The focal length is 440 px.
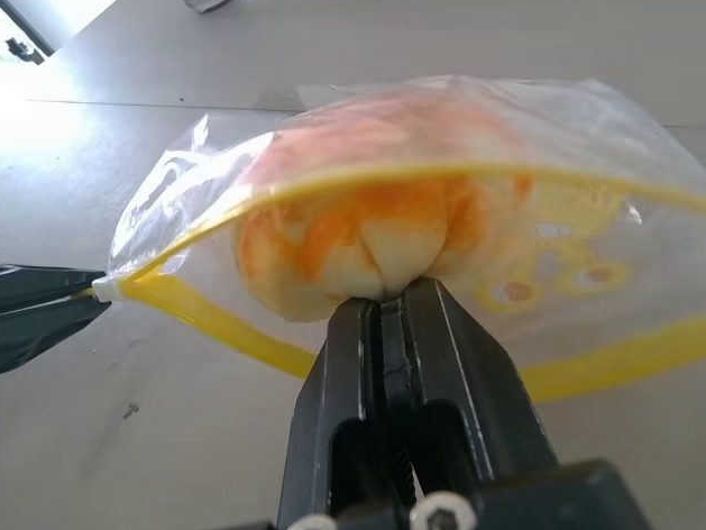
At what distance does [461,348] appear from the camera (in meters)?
0.066

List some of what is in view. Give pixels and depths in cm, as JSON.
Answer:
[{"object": "orange snack", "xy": [367, 236], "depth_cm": 8.2}]

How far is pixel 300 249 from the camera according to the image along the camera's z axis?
0.086 metres

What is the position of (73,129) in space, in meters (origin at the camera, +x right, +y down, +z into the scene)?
(-0.288, -0.139, 0.449)

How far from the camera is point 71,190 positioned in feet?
1.204

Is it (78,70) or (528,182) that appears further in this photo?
(78,70)

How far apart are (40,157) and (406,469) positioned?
19.85 inches

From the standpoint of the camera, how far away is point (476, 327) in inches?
2.79

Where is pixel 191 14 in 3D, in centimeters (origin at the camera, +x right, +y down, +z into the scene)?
(-20.0, -31.1, 54.0)

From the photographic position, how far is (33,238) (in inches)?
13.33

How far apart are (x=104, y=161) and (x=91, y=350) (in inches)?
8.18

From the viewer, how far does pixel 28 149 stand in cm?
45.7

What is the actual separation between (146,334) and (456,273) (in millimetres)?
193

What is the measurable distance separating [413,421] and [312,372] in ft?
0.058

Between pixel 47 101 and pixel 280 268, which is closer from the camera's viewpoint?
pixel 280 268

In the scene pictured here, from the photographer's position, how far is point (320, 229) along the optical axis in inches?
3.27

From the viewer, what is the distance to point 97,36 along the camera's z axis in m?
0.634

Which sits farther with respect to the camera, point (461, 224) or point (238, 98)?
point (238, 98)
